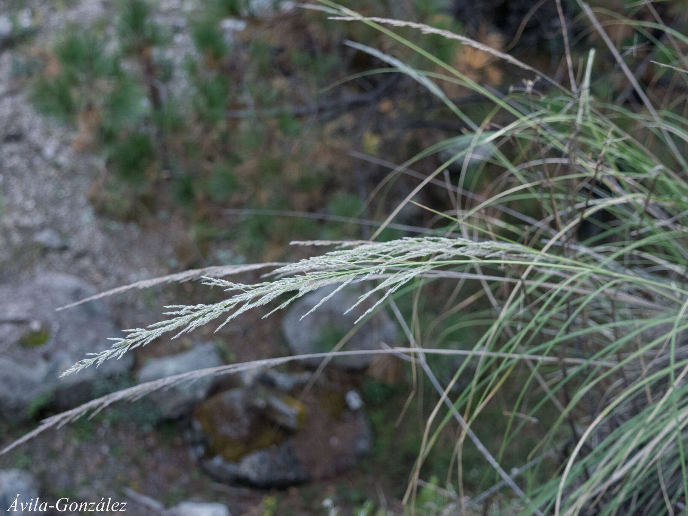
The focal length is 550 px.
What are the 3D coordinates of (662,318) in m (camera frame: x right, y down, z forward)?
(0.53, 0.10, 0.90)

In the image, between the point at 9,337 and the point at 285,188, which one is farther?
the point at 9,337

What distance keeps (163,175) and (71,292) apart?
100cm

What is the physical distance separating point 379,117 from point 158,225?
1.60 meters

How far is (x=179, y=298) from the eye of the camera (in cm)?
289

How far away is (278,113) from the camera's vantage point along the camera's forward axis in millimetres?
1910

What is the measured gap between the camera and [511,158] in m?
2.02

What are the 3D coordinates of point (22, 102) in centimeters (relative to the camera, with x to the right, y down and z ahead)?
(-200, -97, 348)

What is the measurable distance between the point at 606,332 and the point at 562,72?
1.14m

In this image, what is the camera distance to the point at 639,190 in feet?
3.59

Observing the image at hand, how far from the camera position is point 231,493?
2.43 metres

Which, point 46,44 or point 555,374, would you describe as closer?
point 555,374

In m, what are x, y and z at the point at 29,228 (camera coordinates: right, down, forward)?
(-1.71, -0.16, 3.04)

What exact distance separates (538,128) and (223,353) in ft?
7.51

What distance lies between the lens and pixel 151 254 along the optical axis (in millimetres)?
3047

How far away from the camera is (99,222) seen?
3114 millimetres

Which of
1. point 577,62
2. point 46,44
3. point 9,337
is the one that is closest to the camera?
point 577,62

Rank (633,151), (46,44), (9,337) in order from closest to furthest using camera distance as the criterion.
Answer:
(633,151)
(46,44)
(9,337)

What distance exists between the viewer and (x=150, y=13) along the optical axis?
6.72ft

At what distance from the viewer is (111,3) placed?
4.01 metres

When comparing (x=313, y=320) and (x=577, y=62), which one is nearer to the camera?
(x=577, y=62)

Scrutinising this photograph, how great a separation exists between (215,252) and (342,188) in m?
1.13

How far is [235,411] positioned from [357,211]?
4.31 feet
